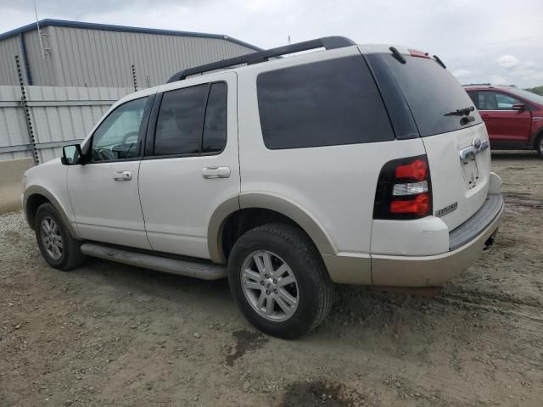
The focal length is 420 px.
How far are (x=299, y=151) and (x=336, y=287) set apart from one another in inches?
58.1

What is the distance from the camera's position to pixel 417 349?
281 centimetres

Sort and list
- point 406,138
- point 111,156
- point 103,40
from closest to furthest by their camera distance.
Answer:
point 406,138 < point 111,156 < point 103,40

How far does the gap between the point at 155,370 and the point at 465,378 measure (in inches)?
77.2

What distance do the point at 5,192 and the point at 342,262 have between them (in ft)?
23.8

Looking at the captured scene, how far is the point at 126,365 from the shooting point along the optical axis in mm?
2887

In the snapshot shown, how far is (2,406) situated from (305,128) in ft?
8.38

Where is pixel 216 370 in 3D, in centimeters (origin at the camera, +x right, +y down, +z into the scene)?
(-36, 110, 275)

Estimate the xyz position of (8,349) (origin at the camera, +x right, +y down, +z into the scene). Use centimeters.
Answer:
(-201, 112, 320)

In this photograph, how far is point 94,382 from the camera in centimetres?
273

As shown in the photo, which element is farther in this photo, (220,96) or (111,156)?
(111,156)

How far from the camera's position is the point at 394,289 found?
2.56 m

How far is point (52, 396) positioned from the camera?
2.63m

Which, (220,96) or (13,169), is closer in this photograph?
(220,96)

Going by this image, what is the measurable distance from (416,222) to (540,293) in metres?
1.77

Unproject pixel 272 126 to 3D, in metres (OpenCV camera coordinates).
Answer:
(0.01, -0.52, 2.85)

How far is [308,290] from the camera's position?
273 cm

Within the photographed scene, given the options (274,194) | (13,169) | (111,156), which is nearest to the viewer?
(274,194)

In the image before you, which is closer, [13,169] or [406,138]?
[406,138]

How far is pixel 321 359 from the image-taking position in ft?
9.13

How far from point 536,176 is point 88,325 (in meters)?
7.63

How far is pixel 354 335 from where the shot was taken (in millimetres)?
3041

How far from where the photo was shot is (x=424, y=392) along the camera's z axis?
2.41 m
